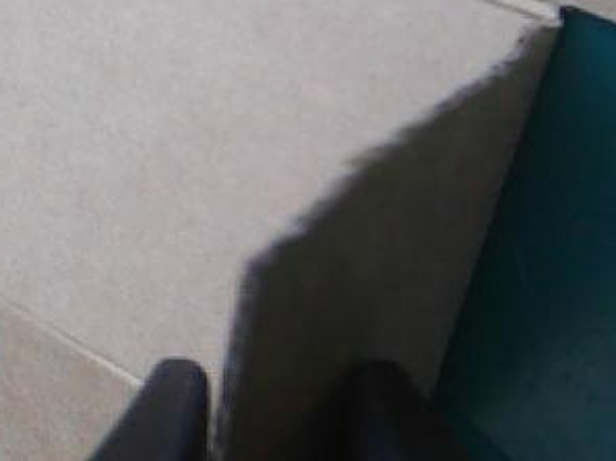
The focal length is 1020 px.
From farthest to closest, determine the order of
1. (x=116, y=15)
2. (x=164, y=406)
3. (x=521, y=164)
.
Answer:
(x=116, y=15)
(x=521, y=164)
(x=164, y=406)

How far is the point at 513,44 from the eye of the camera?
160mm

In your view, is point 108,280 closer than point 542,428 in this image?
No

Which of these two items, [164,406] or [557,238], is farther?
[557,238]

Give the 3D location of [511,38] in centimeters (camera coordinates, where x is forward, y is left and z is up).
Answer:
(16.1, -3.2, 3.0)

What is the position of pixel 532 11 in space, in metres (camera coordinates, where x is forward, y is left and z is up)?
(0.158, -0.035, 0.034)

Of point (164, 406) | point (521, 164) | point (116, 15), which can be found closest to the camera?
point (164, 406)

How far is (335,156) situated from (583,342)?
0.176 ft

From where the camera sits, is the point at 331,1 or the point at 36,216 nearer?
the point at 331,1

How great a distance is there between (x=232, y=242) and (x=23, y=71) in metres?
0.064

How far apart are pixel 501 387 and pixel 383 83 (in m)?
0.059

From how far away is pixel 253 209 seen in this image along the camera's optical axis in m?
0.204

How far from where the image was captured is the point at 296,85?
187mm

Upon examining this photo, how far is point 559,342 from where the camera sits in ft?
0.583

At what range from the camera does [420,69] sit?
0.563 feet

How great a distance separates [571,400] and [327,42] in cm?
7.5

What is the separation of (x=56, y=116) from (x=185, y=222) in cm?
4.0

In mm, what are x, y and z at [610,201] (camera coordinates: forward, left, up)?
(163, -47, 5)

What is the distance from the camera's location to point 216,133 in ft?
0.665

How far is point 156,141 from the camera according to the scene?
212 mm

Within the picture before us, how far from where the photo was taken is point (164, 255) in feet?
0.726

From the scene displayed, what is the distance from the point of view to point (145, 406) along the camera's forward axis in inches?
4.14
